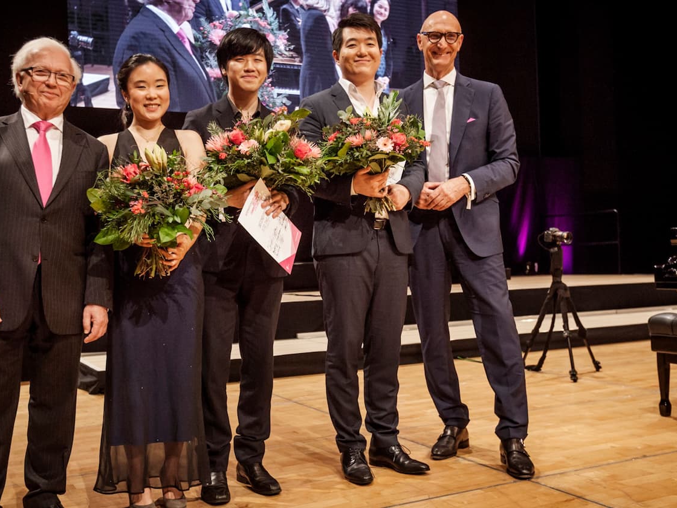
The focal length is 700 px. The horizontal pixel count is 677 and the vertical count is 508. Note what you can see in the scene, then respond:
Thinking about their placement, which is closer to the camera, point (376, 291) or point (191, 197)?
point (191, 197)

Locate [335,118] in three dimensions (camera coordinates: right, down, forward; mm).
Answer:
(-12, -547, 2831)

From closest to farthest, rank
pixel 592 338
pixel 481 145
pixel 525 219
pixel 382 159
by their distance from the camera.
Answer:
pixel 382 159
pixel 481 145
pixel 592 338
pixel 525 219

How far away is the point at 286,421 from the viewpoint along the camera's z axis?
3841 millimetres

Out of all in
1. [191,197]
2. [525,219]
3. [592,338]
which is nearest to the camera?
[191,197]

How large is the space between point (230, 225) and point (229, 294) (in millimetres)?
253

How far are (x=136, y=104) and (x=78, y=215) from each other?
0.42 metres

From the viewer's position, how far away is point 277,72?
27.3 feet

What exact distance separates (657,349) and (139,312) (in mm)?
2922

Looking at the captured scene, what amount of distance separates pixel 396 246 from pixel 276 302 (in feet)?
1.74

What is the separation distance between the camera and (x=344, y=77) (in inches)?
114

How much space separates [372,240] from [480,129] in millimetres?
728

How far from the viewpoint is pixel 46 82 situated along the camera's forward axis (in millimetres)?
2213

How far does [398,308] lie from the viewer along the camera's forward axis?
9.28 ft

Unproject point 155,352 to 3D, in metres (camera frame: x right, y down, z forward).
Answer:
(-0.60, 0.32, 2.24)

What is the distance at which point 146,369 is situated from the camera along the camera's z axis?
7.33ft

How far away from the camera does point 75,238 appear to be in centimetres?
225

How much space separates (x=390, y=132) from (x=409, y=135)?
0.10 m

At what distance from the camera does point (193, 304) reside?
7.61ft

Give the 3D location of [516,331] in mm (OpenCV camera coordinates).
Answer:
(713, 313, 2893)

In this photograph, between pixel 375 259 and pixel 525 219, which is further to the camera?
pixel 525 219

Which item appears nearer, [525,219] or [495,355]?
[495,355]

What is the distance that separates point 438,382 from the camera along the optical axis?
305 cm
